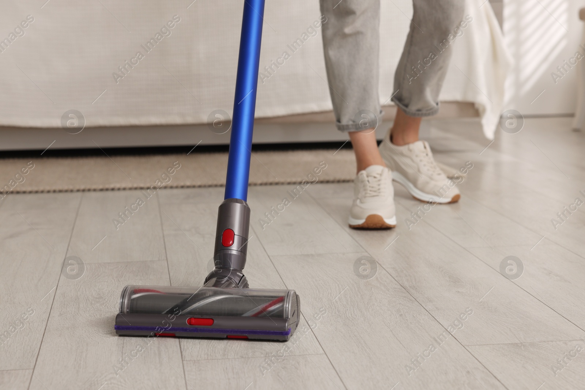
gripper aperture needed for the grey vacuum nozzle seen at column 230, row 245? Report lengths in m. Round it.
0.05 metres
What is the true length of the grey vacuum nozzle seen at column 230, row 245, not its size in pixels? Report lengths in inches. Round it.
5 inches
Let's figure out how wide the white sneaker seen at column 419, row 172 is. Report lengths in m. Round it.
0.10 metres
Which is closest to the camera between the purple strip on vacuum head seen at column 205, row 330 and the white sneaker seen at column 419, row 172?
the purple strip on vacuum head
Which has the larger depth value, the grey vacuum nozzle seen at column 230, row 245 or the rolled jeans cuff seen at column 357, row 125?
the rolled jeans cuff
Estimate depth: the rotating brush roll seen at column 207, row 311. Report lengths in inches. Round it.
46 inches
